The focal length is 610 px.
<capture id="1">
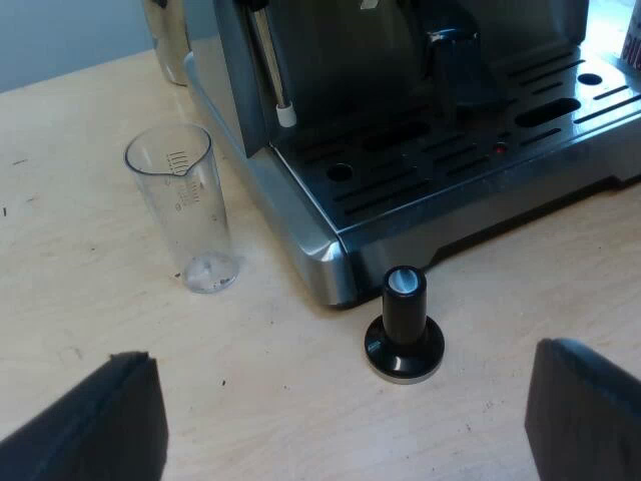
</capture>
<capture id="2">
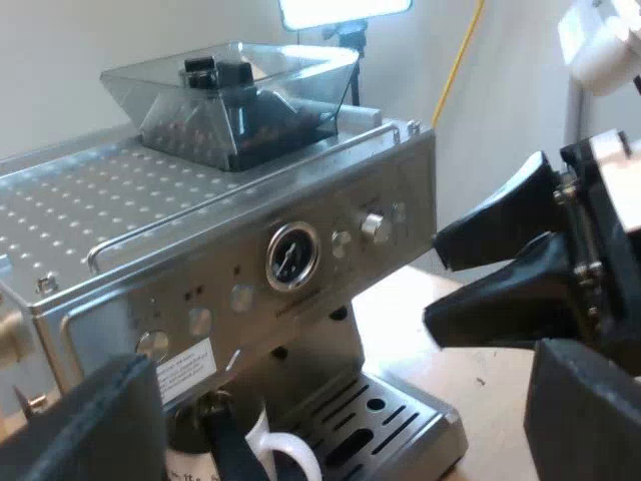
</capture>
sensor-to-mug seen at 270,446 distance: 44.1 centimetres
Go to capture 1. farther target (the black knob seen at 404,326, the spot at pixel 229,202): The spot at pixel 229,202
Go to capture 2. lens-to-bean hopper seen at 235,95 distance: 38.7 centimetres
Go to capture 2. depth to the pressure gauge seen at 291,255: 38.3 centimetres
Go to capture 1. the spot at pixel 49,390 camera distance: 39.0 centimetres
